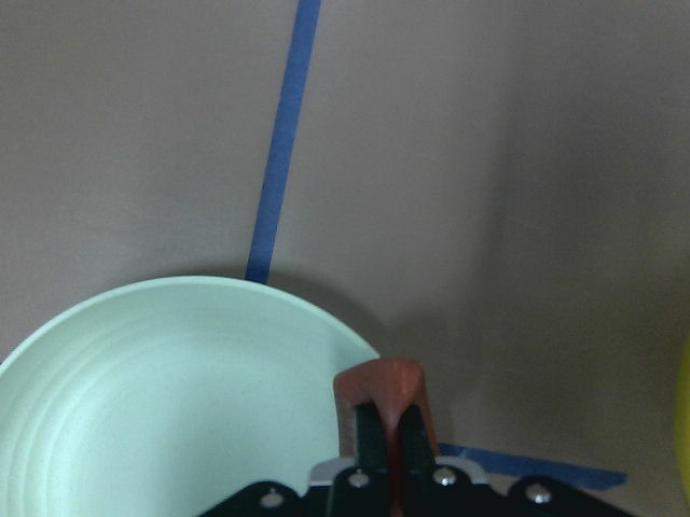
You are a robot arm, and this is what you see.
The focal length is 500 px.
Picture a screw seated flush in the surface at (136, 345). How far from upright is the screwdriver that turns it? 28 deg
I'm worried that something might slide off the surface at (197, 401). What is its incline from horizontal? 1 deg
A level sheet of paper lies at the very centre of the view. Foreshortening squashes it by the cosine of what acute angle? 3 deg
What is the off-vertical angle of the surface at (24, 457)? 67 deg
